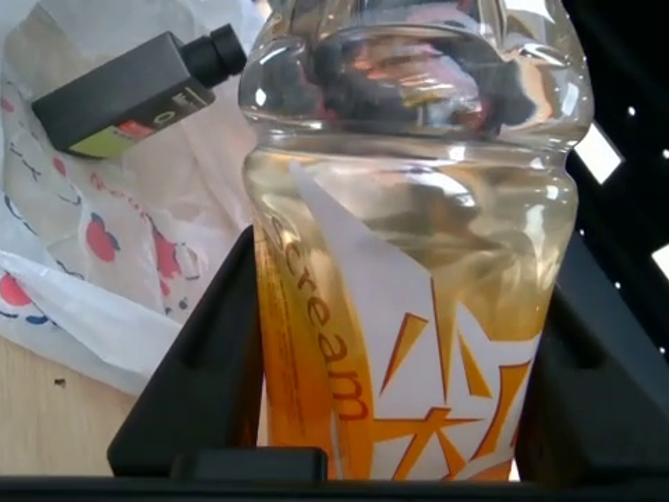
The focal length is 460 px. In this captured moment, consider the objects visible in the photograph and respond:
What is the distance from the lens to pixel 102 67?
30.1 centimetres

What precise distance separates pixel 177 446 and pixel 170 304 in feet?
1.010

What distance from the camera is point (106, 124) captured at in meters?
0.306

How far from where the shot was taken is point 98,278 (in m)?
0.276

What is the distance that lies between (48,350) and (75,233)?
0.095 m

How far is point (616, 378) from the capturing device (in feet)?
0.258

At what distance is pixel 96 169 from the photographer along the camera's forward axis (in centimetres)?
34.3

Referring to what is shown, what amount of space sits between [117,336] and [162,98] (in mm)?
174

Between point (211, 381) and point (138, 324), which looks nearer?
point (211, 381)

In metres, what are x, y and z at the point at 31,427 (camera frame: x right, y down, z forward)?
(-0.124, 0.072, 0.189)

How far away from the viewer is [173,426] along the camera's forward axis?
0.226ft

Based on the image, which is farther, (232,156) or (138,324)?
(232,156)

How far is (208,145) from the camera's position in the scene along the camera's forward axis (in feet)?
1.407

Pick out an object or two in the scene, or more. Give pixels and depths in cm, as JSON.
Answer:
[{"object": "dark bottle", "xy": [137, 91], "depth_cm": 30.1}]

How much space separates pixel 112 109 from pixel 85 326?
168 mm

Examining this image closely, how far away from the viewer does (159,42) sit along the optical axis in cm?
29.9

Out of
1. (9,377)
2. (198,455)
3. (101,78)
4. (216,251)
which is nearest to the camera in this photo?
(198,455)

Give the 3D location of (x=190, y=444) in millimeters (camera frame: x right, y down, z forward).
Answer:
(-21, 28, 66)
